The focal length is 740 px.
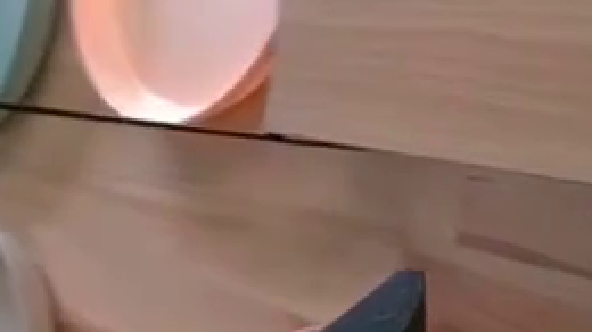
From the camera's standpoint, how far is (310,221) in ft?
1.013

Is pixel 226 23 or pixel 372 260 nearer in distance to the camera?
pixel 372 260

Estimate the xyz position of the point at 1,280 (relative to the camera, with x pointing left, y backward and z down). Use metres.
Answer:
(0.181, -0.512, 0.073)

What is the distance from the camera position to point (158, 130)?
39.7 centimetres

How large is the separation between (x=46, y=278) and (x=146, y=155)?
119 millimetres

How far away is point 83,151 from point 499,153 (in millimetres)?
311

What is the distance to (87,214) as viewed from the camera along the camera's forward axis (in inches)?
17.33

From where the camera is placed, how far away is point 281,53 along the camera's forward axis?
258 mm

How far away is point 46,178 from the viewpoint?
47.9cm

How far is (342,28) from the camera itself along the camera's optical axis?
0.237 m

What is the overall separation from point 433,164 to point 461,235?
2.8 centimetres

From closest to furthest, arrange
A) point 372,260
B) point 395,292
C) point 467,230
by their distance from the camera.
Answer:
point 395,292
point 467,230
point 372,260

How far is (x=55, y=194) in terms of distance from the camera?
470 millimetres

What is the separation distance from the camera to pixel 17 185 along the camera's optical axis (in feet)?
1.664

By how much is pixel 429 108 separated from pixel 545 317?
79 mm

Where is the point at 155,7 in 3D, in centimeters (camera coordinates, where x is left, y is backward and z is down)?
(6.9, -40.4, -8.2)

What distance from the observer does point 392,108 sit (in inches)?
8.60

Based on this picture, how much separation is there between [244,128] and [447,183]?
0.383 ft

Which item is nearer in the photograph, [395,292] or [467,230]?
[395,292]

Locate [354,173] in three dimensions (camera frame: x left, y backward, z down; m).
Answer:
(-0.024, -0.293, 0.003)

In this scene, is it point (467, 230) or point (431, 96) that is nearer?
point (431, 96)

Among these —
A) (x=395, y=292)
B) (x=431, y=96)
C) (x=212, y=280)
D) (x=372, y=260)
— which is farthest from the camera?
(x=212, y=280)

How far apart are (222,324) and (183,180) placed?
2.92 inches
